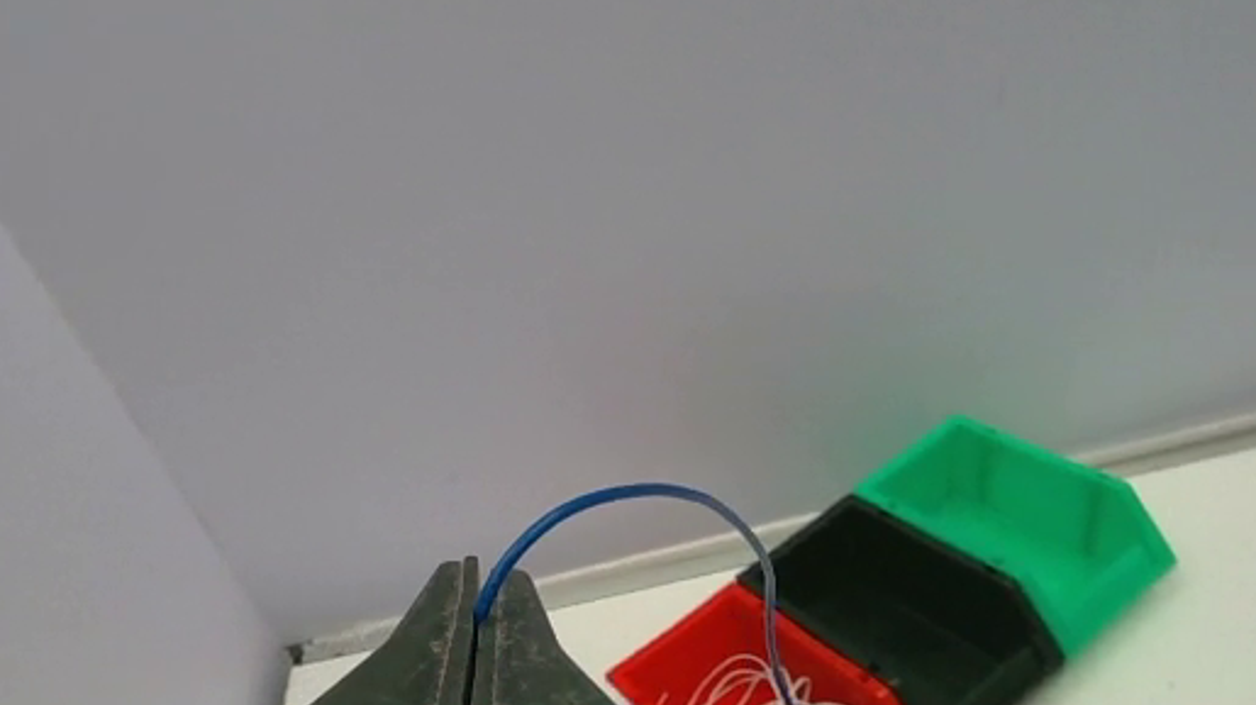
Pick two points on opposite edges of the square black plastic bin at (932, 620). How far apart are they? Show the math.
Physical size ≈ 17.8 cm
Edges: (816, 520), (1014, 702)
Size in pixels = √((1014 − 816)² + (702 − 520)²) = 269 px
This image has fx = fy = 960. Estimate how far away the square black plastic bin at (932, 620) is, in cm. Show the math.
Depth = focal length × physical size ÷ size in pixels = 960 × 17.8 ÷ 269 = 63.5 cm
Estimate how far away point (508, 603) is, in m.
0.120
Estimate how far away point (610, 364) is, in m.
0.727
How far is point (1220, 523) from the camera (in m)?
0.702
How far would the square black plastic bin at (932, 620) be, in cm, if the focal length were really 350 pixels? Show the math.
Depth = focal length × physical size ÷ size in pixels = 350 × 17.8 ÷ 269 = 23.2 cm
